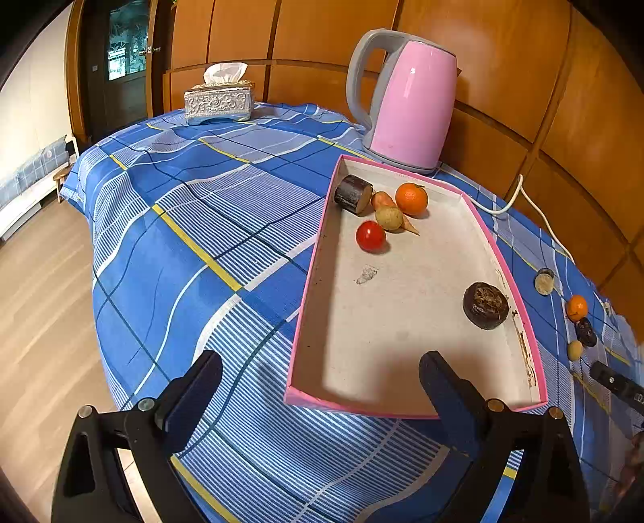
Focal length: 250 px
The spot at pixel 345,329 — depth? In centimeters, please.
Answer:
about 16.2 cm
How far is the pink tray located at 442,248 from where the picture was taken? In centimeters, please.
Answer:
about 24.3 cm
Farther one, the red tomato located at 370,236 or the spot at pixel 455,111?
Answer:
the spot at pixel 455,111
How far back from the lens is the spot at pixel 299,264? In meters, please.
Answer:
about 0.194 m
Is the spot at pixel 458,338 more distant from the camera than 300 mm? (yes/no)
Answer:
no
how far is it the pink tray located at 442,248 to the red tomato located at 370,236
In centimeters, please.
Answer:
about 9.8 cm
